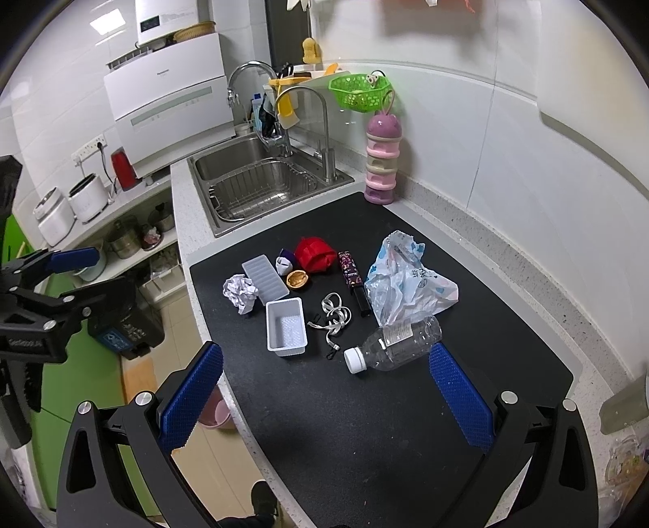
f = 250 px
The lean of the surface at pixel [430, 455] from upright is 90°.
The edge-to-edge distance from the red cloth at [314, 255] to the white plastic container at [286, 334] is 2.6in.
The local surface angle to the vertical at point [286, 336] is 89°.
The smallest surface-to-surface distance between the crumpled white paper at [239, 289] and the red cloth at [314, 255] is 3.4in.
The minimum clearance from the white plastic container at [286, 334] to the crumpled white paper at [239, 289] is 0.9in.
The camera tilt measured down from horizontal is 46°.
